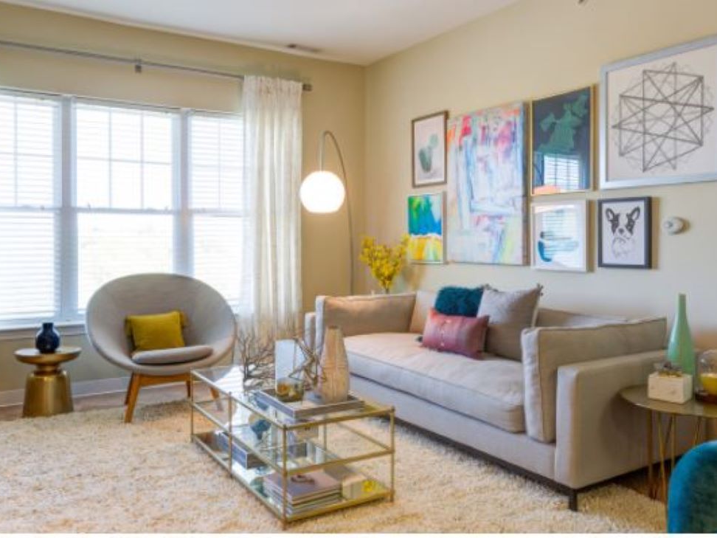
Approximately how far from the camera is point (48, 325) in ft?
12.9

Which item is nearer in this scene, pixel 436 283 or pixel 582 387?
pixel 582 387

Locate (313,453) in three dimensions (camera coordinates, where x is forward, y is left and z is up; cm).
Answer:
(273, 20, -80)

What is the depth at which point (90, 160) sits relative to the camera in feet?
14.9

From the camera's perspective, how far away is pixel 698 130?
320 centimetres

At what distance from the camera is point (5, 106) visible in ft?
13.9

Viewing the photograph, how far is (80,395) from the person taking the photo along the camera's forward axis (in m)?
4.52

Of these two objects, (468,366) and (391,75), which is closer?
(468,366)

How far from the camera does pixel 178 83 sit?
4.85 m

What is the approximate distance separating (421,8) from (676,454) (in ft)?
10.5

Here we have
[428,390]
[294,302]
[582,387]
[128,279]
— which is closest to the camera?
[582,387]

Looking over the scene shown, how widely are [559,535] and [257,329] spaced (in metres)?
3.14

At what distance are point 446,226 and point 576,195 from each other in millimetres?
1179

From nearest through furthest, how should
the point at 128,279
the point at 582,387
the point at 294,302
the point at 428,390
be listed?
the point at 582,387 < the point at 428,390 < the point at 128,279 < the point at 294,302

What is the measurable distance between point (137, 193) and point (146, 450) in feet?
7.13

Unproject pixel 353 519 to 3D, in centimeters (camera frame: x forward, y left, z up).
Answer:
(248, 2, -99)

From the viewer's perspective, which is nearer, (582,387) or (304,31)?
(582,387)

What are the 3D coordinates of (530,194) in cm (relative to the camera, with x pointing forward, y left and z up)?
(414, -113, 49)

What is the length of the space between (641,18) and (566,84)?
56cm

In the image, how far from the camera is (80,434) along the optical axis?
3.56 m

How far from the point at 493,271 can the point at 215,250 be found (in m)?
2.21

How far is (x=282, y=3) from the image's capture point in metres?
4.25

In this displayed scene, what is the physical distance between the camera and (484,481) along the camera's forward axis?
2871 millimetres
